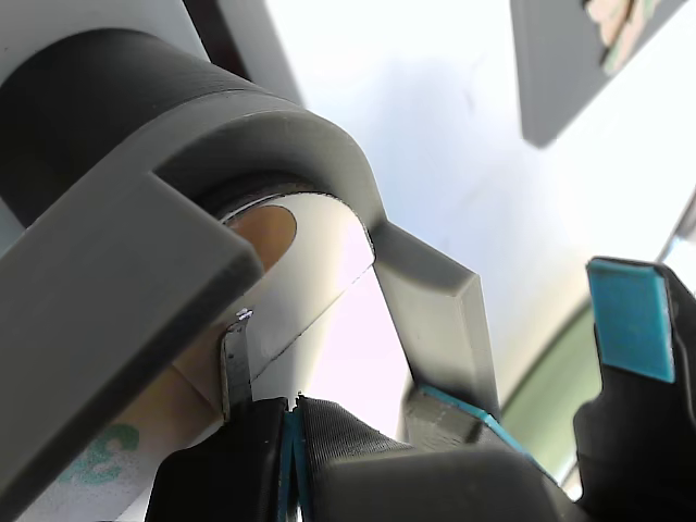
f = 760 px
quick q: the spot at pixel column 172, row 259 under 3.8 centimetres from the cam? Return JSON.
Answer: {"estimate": false}
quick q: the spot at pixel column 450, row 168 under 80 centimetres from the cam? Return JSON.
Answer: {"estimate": true}
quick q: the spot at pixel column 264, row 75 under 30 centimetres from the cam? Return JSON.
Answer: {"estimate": true}
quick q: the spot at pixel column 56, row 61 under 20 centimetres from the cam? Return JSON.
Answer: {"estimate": true}
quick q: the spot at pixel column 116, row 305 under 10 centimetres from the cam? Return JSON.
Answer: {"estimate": true}
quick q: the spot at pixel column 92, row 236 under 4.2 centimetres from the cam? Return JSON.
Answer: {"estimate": false}
